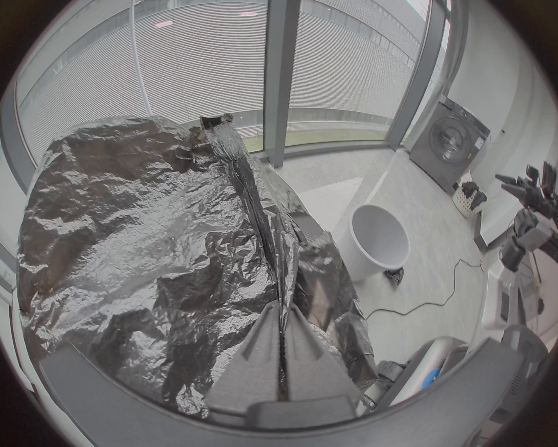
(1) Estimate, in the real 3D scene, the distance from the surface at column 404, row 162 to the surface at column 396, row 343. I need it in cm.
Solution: In the real scene, the surface at column 404, row 162 and the surface at column 396, row 343 are separated by 152.2 cm, point to point.
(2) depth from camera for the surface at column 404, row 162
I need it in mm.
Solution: The distance from the camera to the surface at column 404, row 162 is 1152 mm.
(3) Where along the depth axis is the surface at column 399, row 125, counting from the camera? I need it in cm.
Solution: The camera sees the surface at column 399, row 125 at a depth of 105.4 cm.
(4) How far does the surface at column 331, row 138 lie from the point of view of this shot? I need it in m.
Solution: The surface at column 331, row 138 sits 1.012 m from the camera.
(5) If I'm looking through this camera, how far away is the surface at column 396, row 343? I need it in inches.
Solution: From the viewpoint of this photo, the surface at column 396, row 343 is 15.6 in away.
